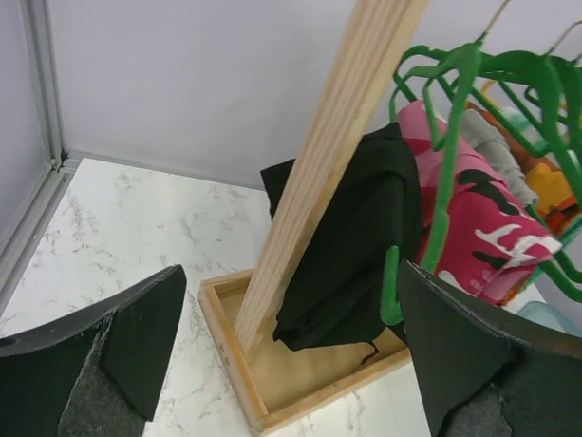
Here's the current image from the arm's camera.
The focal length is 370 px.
When the spot at pixel <272, 231> and the spot at pixel <445, 287> are compared by distance to the camera, the closer is the spot at pixel <445, 287>.
When the spot at pixel <191, 383> and the spot at pixel <277, 190> are compared by distance to the camera, the closer is the spot at pixel <277, 190>.
When the spot at pixel <186, 344> and the spot at pixel <33, 178> are compared by distance to the camera, the closer is the spot at pixel <186, 344>.
Measured in 3D, the distance from the spot at pixel <272, 231> to the spot at pixel <186, 344> is 10.9 inches.
The camera sees the spot at pixel <530, 178> at a depth of 19.4 inches.
distance from the spot at pixel <530, 178> to the spot at pixel <277, 190> is roughly 13.4 inches
